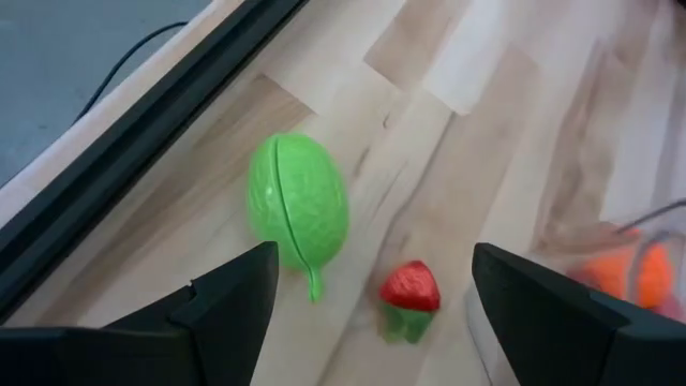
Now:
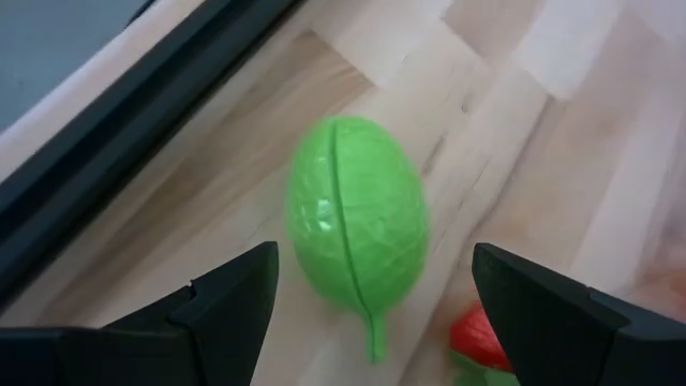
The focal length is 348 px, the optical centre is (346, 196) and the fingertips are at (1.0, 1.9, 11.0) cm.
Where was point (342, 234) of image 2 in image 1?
[283, 209]
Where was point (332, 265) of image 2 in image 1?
[277, 229]
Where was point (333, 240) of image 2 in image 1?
[277, 213]
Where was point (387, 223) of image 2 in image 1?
[314, 199]
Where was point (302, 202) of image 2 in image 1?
[255, 190]
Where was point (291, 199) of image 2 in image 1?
[249, 190]
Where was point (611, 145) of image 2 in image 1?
[506, 145]
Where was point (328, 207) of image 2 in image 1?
[272, 191]
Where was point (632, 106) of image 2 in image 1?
[521, 116]
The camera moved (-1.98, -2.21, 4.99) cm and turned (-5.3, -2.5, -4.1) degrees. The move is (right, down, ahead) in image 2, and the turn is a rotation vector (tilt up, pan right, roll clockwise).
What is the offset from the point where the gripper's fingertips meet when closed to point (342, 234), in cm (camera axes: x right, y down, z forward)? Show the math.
In image 1: (283, 209)
Lens distortion: small
Corrected for the turn = (283, 209) rotated by (5.3, 2.5, 4.1) degrees = (299, 173)
Disparity in y = 173 - 234 = -61 px
Pixels from centre = 173 - 196 = -23 px
Depth = (focal length · move down - pixels from centre · move ahead) / disparity = (348 · (-2.21) - (-23) · 4.99) / (-61) = (-769.08 - (-114.77)) / (-61) = -654.31 / (-61) = 10.7 cm
Right of the camera = (x - centre x) · depth / focal length = (342 - 346) · 10.7 / 348 = -0.1 cm
Down from the camera = (y - centre y) · depth / focal length = (234 - 196) · 10.7 / 348 = 1.2 cm
Offset = (right, down, depth) - fingertips = (-0.1, 1.2, 10.7) - (1.0, 1.9, 11.0) = (-1.1, -0.7, -0.3) cm
Would the fingertips close on that exact spot? yes
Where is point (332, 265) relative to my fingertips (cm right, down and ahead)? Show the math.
In image 1: (277, 229)
Lens distortion: small
Corrected for the turn = (277, 229) rotated by (5.3, 2.5, 4.1) degrees = (292, 192)
Disparity in y = 192 - 265 = -73 px
Pixels from centre = 192 - 196 = -4 px
Depth = (focal length · move down - pixels from centre · move ahead) / disparity = (348 · (-2.21) - (-4) · 4.99) / (-73) = (-769.08 - (-19.96)) / (-73) = -749.12 / (-73) = 10.3 cm
Right of the camera = (x - centre x) · depth / focal length = (332 - 346) · 10.3 / 348 = -0.4 cm
Down from the camera = (y - centre y) · depth / focal length = (265 - 196) · 10.3 / 348 = 2.0 cm
Offset = (right, down, depth) - fingertips = (-0.4, 2.0, 10.3) - (1.0, 1.9, 11.0) = (-1.4, 0.1, -0.7) cm
Would the fingertips close on that exact spot? yes
